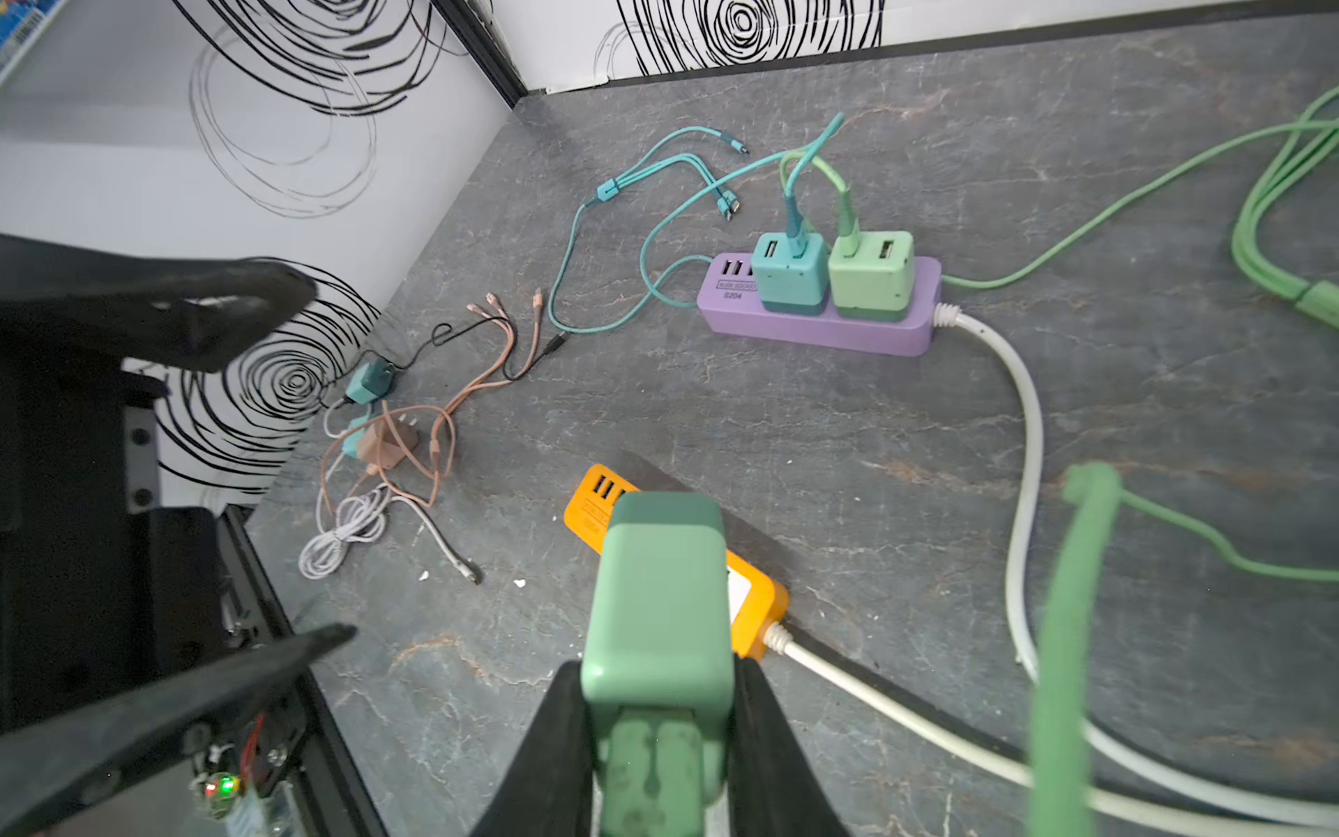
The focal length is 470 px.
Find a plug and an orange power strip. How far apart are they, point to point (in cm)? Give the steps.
Plug: at (872, 271), depth ≈ 25.3 cm
Orange power strip: at (760, 600), depth ≈ 25.6 cm
Difference in the image plane ≈ 17.8 cm
Depth difference = 25.6 - 25.3 = 0.3 cm
Straight-line distance = √(difference in the image plane² + depth difference²) = √(17.8² + 0.3²) = 17.8 cm
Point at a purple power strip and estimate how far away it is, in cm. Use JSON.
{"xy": [732, 309], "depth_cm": 34.3}
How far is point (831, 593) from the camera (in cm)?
26.9
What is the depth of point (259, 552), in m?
0.582
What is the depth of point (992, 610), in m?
0.233
